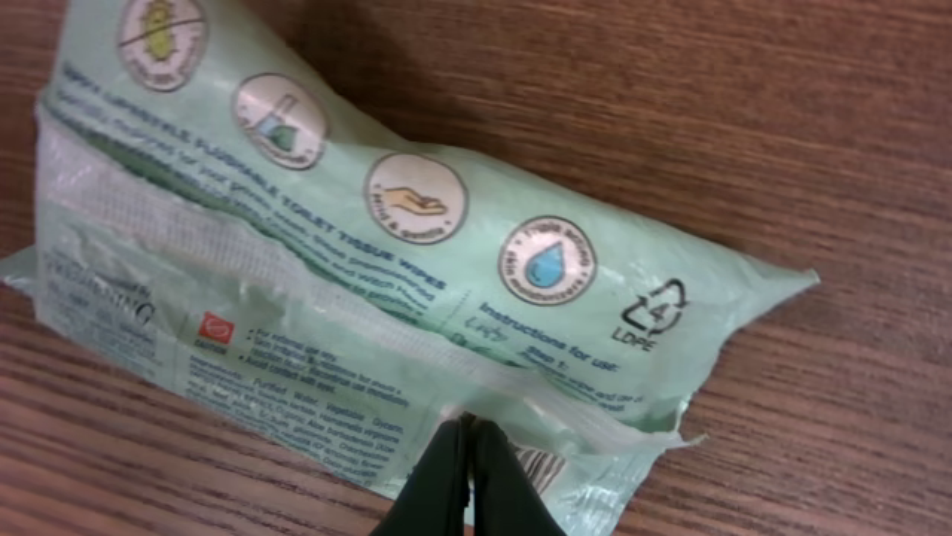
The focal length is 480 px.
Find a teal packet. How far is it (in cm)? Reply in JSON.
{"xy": [332, 274], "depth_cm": 9.2}
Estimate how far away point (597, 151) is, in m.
0.09
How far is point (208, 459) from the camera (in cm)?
12.2
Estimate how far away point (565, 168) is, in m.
0.09
